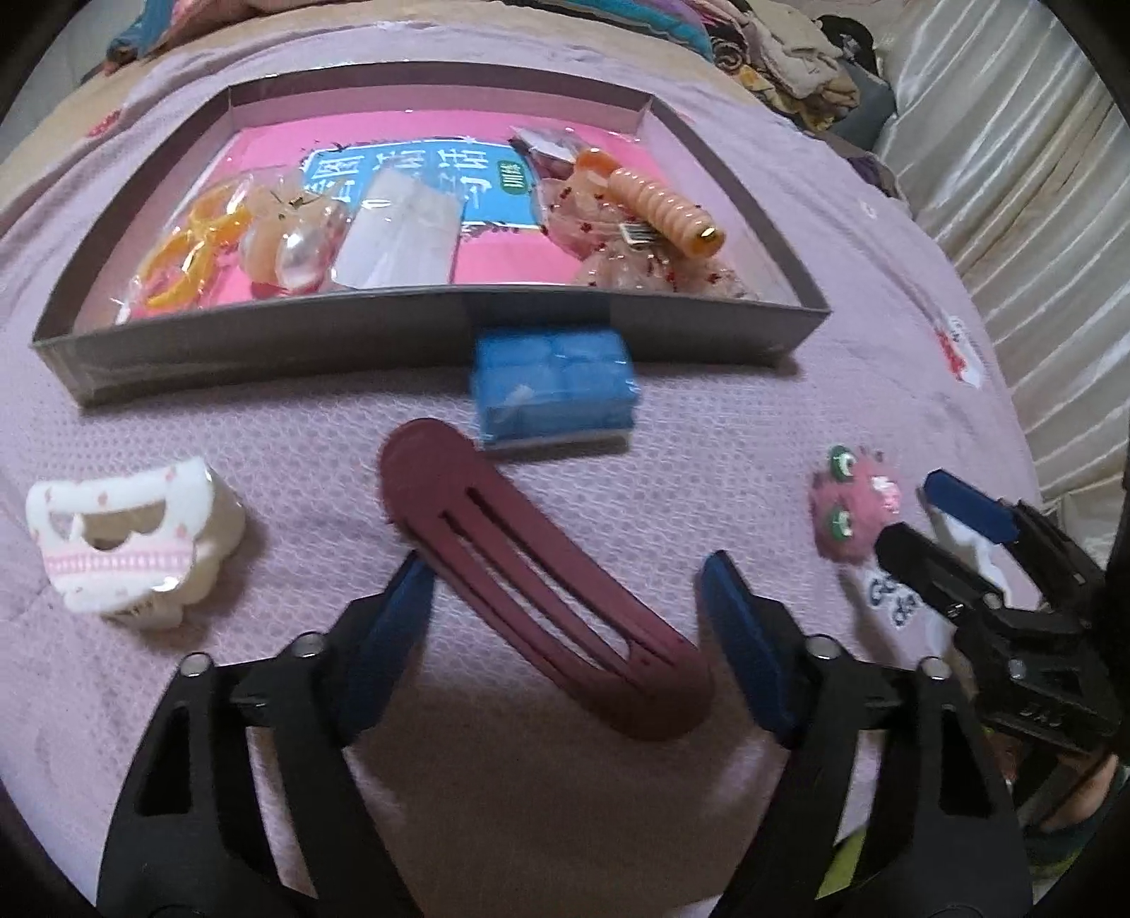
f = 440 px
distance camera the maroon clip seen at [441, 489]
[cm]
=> roughly 10.1 cm
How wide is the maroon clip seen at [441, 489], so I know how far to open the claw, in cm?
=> roughly 2.9 cm
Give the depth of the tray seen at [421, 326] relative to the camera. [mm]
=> roughly 109 mm
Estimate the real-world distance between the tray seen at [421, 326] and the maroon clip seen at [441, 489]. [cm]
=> roughly 4.4 cm
